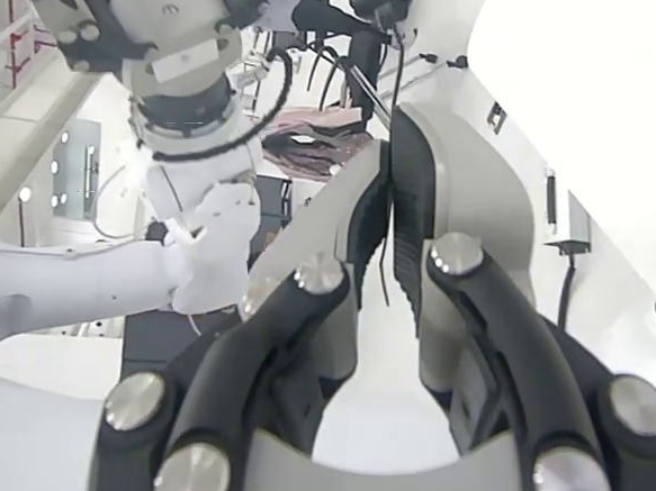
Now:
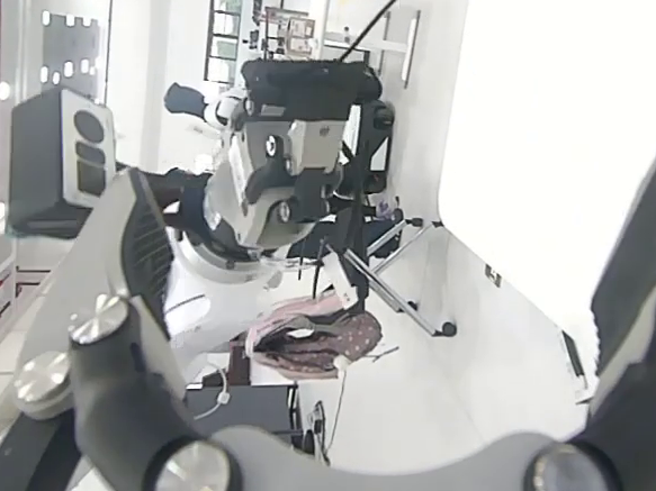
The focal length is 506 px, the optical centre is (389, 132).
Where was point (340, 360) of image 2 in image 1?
[335, 168]
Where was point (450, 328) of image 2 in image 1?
hidden
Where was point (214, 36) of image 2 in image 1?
out of view
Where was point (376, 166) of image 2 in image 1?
out of view
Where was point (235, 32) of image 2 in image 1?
out of view
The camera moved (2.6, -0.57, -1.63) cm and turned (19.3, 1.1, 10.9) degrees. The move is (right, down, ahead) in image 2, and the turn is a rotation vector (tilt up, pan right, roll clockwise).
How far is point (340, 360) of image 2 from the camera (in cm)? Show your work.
Same point in image 1: (335, 168)
Lens distortion: small
With the camera's turn undone = (335, 168) rotated by (-19.3, -1.1, -10.9) degrees = (346, 362)
Shift in x = 346 - 340 = 6 px, too small to triangulate
Depth by eye: about 207.1 cm
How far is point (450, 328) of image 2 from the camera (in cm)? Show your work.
Same point in image 1: hidden, so can't triangulate
Depth by eye: about 214.1 cm
